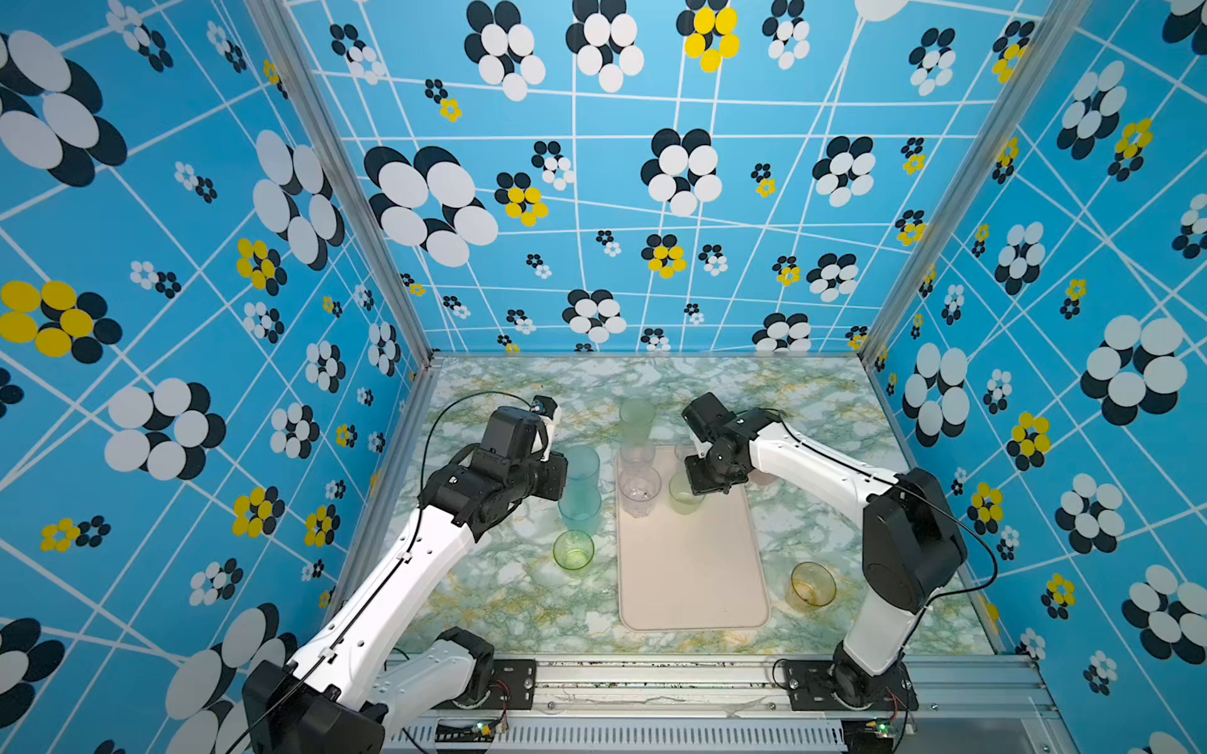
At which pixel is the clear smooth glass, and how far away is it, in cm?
(639, 485), 95.7 cm
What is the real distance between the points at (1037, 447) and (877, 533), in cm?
52.3
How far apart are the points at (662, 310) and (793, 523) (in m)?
0.584
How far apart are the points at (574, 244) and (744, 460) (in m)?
0.631
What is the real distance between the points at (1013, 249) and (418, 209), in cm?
112.5
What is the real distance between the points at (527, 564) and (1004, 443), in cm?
90.0
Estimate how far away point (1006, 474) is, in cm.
81.6
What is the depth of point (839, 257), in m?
1.049
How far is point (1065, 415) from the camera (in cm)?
71.7
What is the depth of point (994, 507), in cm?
85.5
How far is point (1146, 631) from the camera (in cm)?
60.8
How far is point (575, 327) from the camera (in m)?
1.203
